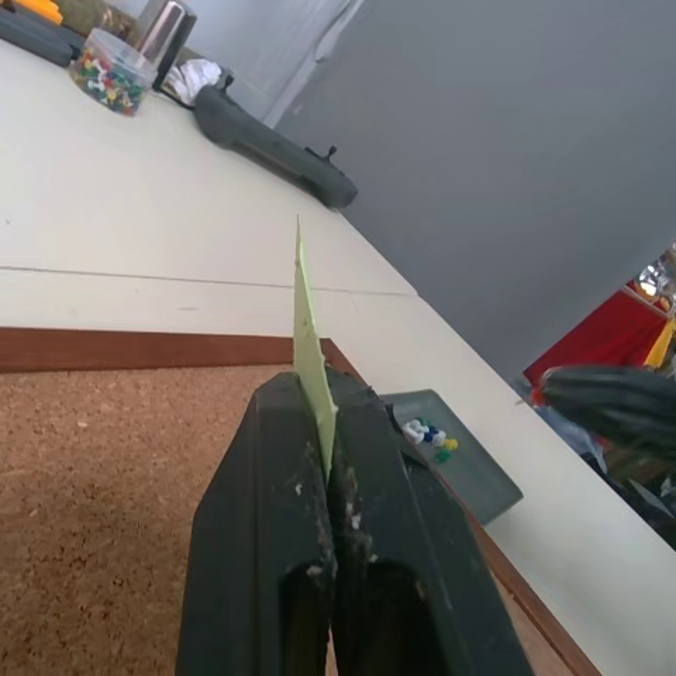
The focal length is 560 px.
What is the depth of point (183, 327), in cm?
28.2
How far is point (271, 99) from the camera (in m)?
0.76
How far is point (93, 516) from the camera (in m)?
0.15
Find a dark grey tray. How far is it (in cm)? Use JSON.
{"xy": [483, 486], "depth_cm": 35.6}
